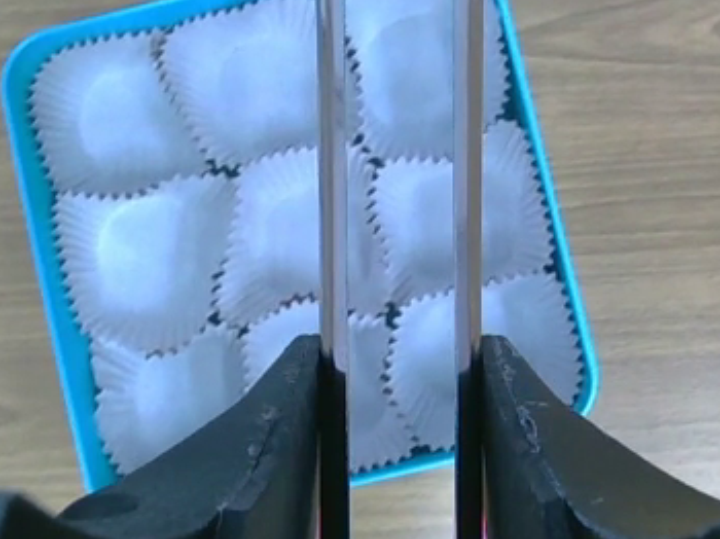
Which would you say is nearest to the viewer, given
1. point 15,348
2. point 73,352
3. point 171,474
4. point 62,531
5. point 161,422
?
point 62,531

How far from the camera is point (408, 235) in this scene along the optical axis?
31.3 cm

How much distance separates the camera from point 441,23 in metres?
0.32

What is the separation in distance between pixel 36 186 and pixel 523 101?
181 millimetres

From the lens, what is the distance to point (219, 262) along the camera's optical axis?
12.49 inches

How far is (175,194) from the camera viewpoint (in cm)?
32.3

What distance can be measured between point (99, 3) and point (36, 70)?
58 mm

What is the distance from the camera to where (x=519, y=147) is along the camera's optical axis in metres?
0.31

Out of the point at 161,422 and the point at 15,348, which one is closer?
the point at 161,422

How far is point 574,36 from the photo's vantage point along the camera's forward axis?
1.092ft

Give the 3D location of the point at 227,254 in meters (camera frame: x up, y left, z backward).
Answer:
(0.007, 0.051, -0.317)

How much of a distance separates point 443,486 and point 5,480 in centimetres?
18.5

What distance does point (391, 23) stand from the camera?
314mm

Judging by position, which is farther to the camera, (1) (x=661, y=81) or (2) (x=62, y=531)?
(1) (x=661, y=81)

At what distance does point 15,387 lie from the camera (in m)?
0.35

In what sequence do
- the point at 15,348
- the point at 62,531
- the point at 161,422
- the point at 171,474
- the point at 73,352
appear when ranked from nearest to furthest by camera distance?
the point at 62,531
the point at 171,474
the point at 73,352
the point at 161,422
the point at 15,348

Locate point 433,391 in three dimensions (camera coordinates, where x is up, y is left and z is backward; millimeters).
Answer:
(-46, -28, -309)

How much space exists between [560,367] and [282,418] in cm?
21.7

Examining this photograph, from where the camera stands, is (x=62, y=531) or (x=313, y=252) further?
(x=313, y=252)

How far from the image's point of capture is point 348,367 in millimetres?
306

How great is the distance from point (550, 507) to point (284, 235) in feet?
0.82

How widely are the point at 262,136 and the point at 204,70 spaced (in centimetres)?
3.4

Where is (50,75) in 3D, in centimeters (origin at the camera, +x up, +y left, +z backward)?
(7.5, 11.9, -31.5)
